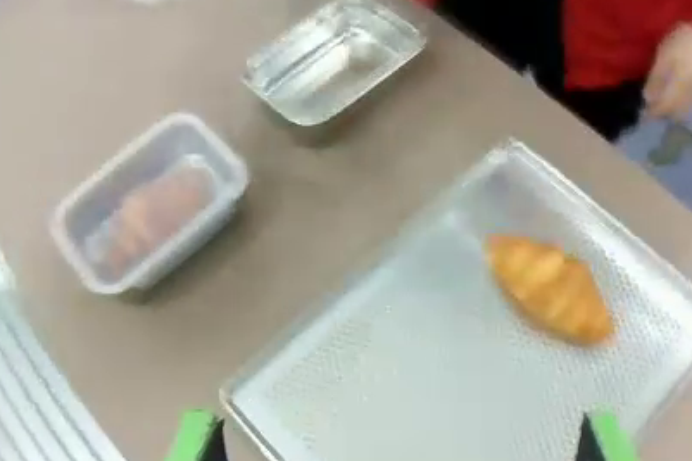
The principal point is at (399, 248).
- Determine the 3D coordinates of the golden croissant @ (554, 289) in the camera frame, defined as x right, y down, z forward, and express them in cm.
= (14.1, 3.7, 55.9)
